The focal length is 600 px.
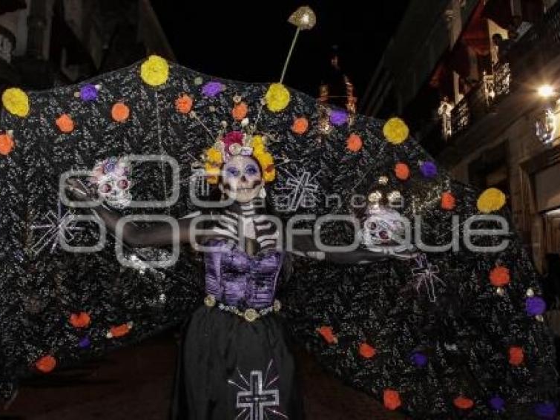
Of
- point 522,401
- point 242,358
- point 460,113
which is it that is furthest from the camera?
point 460,113

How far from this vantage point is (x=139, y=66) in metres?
3.91

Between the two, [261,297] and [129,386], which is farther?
[129,386]

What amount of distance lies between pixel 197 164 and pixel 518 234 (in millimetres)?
2299

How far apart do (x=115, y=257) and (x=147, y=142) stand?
32.9 inches

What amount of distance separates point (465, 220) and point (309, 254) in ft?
3.79

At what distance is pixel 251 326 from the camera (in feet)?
11.5

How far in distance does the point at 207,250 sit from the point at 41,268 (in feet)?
3.82

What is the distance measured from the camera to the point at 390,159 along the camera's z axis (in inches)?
167

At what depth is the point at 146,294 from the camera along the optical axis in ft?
13.6

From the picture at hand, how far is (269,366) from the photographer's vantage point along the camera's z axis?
3.43m

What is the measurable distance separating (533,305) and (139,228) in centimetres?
268

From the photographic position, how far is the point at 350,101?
1762cm

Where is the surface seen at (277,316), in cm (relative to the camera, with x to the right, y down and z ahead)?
(-2, 65, 364)

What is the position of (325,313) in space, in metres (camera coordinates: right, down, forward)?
(0.33, 0.75, 4.34)

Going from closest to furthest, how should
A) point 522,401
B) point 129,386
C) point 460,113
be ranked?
point 522,401 → point 129,386 → point 460,113

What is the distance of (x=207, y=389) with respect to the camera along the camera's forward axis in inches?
133

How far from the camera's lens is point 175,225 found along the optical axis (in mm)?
3742

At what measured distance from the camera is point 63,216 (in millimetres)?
3976

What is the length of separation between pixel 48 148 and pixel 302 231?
1.76 m

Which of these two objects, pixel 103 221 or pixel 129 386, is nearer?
pixel 103 221

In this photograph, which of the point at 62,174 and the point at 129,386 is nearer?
the point at 62,174

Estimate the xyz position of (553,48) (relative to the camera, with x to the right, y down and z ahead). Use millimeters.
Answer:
(6081, -3585, 13363)
